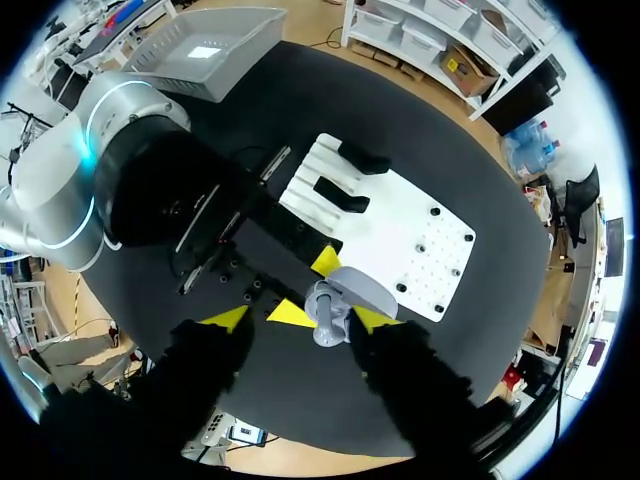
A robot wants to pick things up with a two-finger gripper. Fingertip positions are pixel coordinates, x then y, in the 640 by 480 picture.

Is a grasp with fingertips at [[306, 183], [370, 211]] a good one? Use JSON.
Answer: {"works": true}

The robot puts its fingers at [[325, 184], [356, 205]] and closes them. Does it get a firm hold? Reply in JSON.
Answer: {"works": false, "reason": "too_narrow"}

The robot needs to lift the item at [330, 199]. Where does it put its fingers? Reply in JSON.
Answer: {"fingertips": [[330, 213], [345, 185]]}

